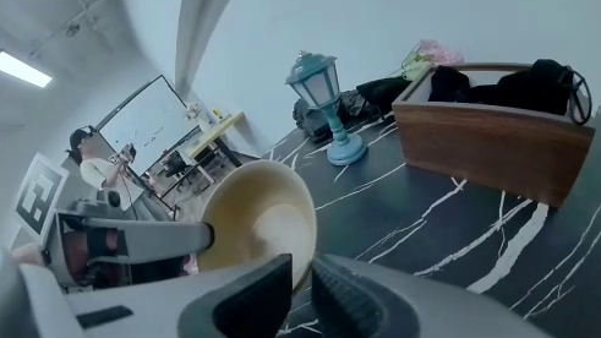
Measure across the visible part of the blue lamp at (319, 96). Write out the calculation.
Real size ≈ 19.0 cm
Opposite edges: (304, 52), (344, 165)
Size in pixels = √((344 - 304)² + (165 - 52)²) = 120 px
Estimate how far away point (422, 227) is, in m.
0.170
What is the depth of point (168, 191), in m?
2.892
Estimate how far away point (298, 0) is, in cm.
51.0
